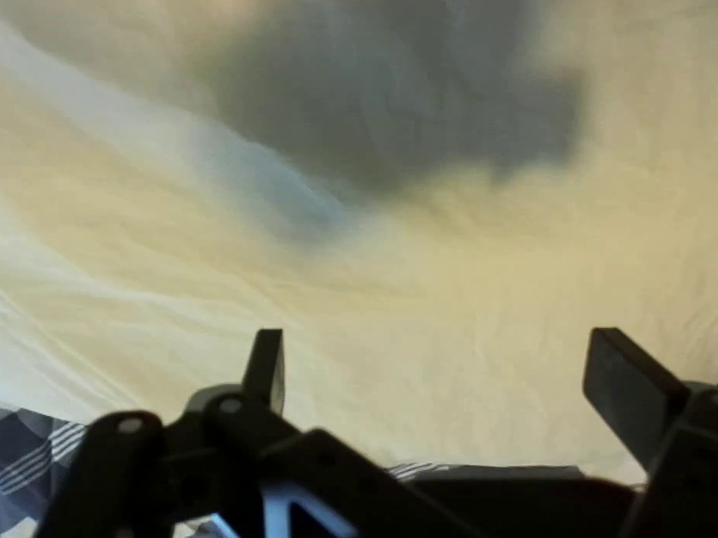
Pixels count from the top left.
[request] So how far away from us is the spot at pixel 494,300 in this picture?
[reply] 31.4 cm
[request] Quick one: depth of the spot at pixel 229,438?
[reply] 10.5 cm
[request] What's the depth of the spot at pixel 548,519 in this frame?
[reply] 8.7 cm
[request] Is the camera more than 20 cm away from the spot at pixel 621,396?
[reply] No
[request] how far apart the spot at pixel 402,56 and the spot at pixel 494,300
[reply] 13.8 cm
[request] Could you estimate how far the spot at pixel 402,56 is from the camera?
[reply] 25.8 cm
